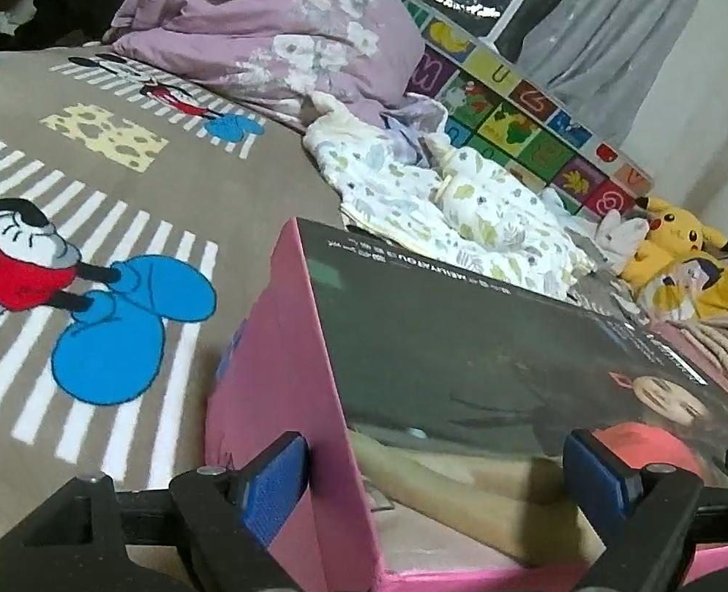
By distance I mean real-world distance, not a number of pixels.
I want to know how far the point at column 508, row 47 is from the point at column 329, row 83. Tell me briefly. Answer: ~815 mm
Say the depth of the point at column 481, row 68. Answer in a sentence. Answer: It's about 1574 mm away.
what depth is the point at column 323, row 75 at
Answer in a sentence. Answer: That's 1060 mm.
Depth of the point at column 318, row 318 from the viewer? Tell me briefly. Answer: Looks like 181 mm.
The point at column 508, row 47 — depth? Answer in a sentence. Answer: That's 1579 mm.
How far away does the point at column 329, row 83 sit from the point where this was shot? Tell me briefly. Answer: Somewhere near 1068 mm.
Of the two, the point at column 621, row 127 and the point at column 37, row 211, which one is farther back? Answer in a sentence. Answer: The point at column 621, row 127 lies farther out.
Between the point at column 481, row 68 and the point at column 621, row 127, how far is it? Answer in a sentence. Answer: It's about 581 mm.
